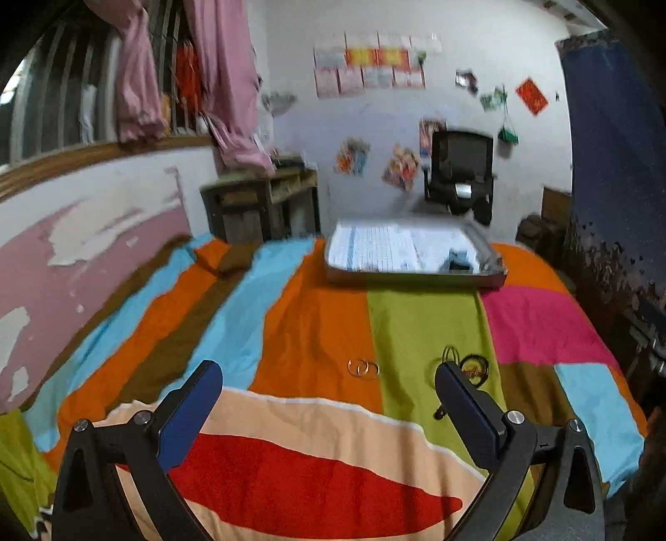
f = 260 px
range to point 140,192: 76.0 cm.
point 478,214 depth beyond point 508,333: 119.0 cm.
Euclidean distance point 508,333 to point 479,473: 24.9 cm.
depth to point 130,388: 38.8 cm.
point 290,469 range from camera: 23.2 cm.
point 479,473 depth from viewpoint: 20.8 cm.
